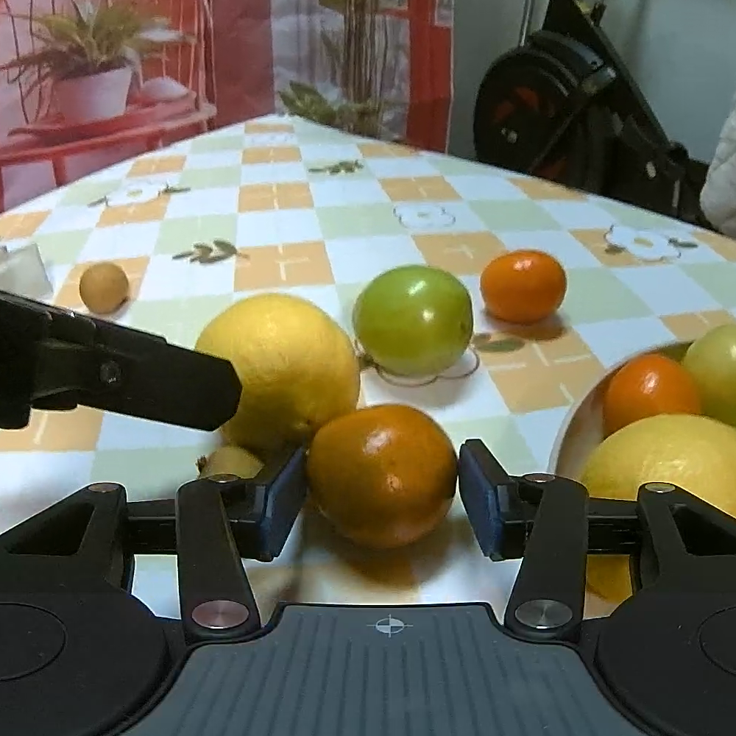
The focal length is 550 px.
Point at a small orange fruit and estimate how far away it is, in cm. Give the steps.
Pixel: (525, 283)
Edge pixels: (480, 287), (566, 287)
Apparent size = 566 − 480 = 86 px
Real size ≈ 4.1 cm
Distance = focal length × real size / apparent size = 550 × 4.1 / 86 = 26.2 cm
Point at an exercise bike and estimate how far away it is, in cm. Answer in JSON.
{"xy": [561, 110], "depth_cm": 111.4}
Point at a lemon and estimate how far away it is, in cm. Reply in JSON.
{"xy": [296, 363], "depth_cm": 16.5}
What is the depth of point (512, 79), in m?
1.239
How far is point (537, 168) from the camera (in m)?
1.263
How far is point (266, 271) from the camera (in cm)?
30.8
